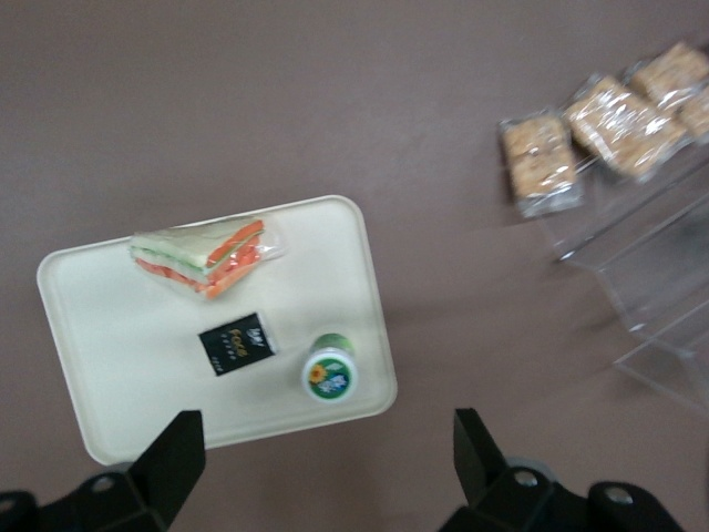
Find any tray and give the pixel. (122,356)
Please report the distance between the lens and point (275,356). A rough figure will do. Around 515 millimeters.
